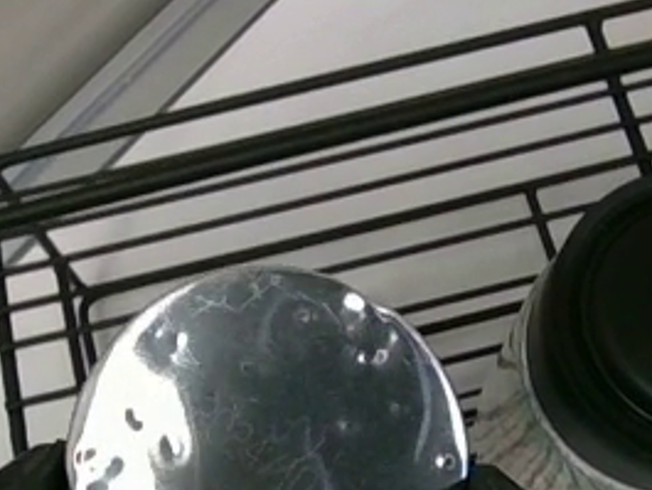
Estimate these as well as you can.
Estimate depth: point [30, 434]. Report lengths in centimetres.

43.0cm.

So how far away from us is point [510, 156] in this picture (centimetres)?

47.7cm.

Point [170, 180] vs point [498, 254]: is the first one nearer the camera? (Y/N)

Y.

